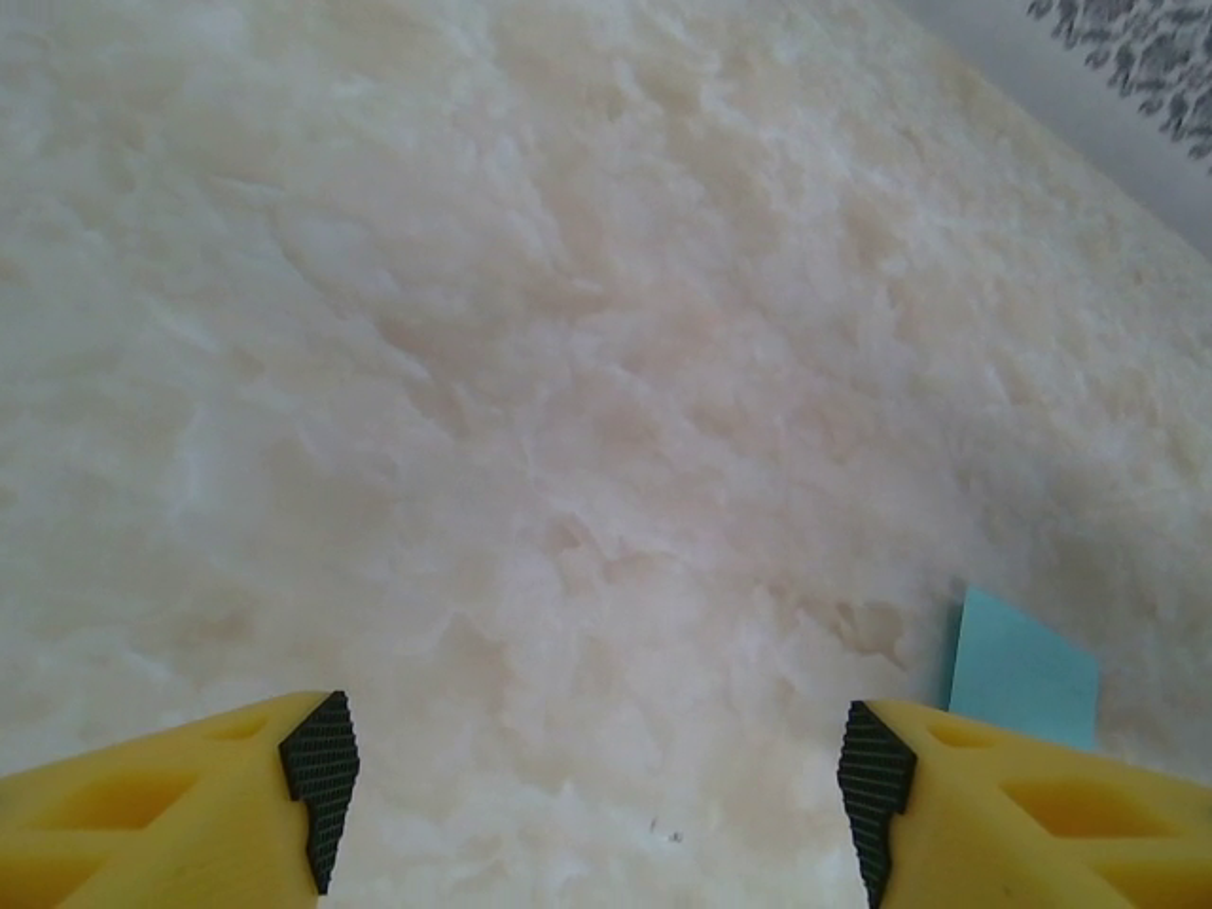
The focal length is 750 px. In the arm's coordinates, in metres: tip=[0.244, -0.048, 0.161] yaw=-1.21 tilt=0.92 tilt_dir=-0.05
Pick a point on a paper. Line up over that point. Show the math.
Paper: at (1019, 680)
Where the gripper would land: (358, 735)
Offset right in the picture ~ 0.297 m
Offset up in the picture ~ 0.025 m
Picture right, in the arm's axes = (cos(yaw), sin(yaw)) = (cos(-1.21), sin(-1.21)) = (0.353, -0.936)
Picture up, in the arm's axes = (-sin(yaw), cos(yaw)) = (0.936, 0.353)
Move = offset right * picture right + offset up * picture up = 0.297 * (0.353, -0.936) + 0.025 * (0.936, 0.353) = (0.128, -0.269) m
New position = tip + move = (0.244, -0.048) + (0.128, -0.269) = (0.372, -0.317) m
Length of the move = sqrt(0.128**2 + (-0.269)**2) = 0.298 m
Lined up before the move (within 0.02 m)? 0.298 >= 0.02, so no
